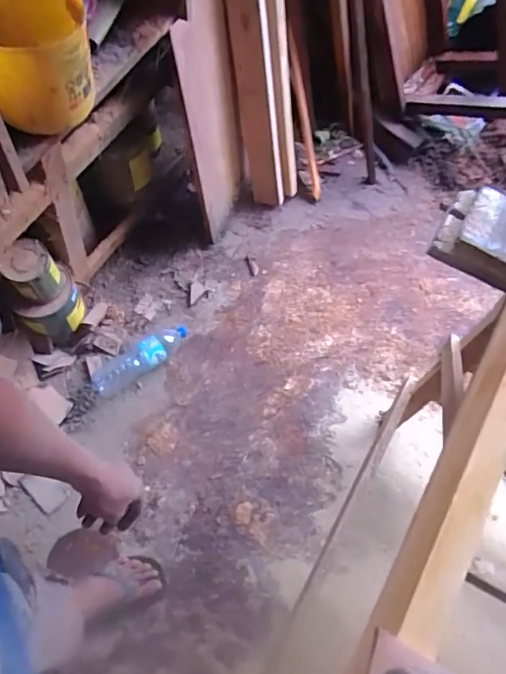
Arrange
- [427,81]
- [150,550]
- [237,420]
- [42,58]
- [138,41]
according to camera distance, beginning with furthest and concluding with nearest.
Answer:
[427,81], [237,420], [150,550], [138,41], [42,58]

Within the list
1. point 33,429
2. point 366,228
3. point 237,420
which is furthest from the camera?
point 366,228

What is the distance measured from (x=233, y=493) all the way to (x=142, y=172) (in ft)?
3.042

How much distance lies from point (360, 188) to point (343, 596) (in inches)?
52.37

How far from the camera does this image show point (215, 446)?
1.412 metres

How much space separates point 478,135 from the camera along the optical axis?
2.062 meters

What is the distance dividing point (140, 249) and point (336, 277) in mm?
651

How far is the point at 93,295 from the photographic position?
1.556 metres

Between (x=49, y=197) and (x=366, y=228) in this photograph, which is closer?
(x=49, y=197)

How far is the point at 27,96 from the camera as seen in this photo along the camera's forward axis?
0.754 meters

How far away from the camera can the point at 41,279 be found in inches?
48.42

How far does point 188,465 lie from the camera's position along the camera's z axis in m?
1.377

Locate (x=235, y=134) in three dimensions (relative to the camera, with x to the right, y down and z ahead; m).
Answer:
(-0.052, -0.614, 1.595)

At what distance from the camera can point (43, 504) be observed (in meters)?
1.298

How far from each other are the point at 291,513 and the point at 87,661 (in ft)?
1.857

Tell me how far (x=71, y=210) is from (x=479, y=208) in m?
0.932

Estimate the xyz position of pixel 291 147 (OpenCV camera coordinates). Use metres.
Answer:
(0.128, -0.639, 1.769)

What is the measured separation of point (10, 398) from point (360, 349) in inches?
49.11

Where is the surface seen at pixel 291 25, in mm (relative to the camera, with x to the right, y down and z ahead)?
(115, -941, 1587)

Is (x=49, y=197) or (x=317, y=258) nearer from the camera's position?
(x=49, y=197)

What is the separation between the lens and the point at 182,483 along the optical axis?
4.441 ft

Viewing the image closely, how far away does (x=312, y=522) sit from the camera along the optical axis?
1.350 m

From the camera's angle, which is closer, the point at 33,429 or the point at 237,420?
the point at 33,429
